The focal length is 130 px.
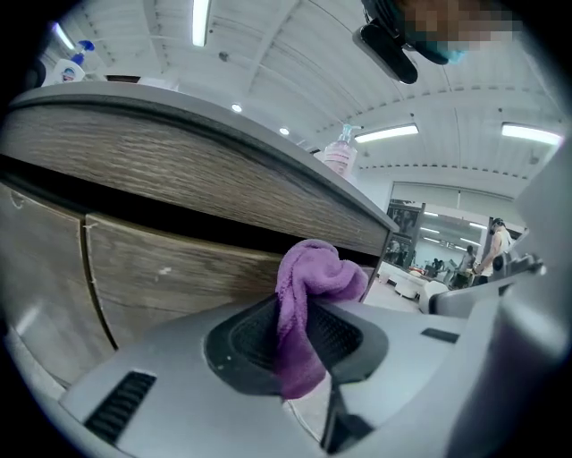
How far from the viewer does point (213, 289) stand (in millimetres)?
96

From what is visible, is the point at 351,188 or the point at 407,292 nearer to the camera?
the point at 351,188

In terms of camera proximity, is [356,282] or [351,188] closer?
[356,282]

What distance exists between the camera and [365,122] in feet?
6.218

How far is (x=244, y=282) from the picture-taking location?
113 mm

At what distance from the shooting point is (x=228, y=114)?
2.50 inches

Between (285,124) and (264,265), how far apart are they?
330.5 cm

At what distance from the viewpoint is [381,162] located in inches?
115.60

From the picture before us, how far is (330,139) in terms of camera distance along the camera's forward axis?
2870mm

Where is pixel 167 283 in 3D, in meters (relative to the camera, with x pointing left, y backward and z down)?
(0.091, -0.077, 0.040)

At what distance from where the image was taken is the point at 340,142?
252 mm

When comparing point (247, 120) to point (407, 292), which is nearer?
point (247, 120)

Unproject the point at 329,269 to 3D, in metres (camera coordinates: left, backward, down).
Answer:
(-0.029, -0.094, 0.029)

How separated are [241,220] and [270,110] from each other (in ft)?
10.947

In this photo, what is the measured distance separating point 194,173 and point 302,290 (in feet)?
0.340

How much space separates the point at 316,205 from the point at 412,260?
3.850 metres

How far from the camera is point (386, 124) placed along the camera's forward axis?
1.709 m
